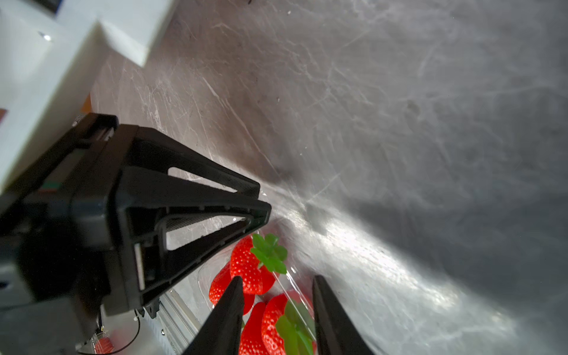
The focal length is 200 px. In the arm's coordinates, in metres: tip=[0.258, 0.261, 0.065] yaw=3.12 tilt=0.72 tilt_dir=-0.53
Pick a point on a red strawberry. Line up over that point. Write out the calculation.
Red strawberry: pixel (249, 343)
Going straight down, the gripper lands at: (326, 244)
Error right in the image ≈ -0.041 m
Error up in the image ≈ -0.070 m
Image right, in the arm's axes = (cos(yaw), sin(yaw)) = (cos(3.12), sin(3.12)) = (-1.000, 0.022)
Image up, in the arm's axes = (-sin(yaw), cos(yaw)) = (-0.022, -1.000)
Move = error right · image right + error up · image up = -0.041 · (-1.000, 0.022) + (-0.070) · (-0.022, -1.000) = (0.043, 0.069) m
Goal = tip + move = (0.258, 0.261) + (0.043, 0.069) = (0.301, 0.330) m
Distance to move = √(0.043² + 0.069²) = 0.081 m
Lined up before moving (within 0.02 m)? 0.081 ≥ 0.02, so no
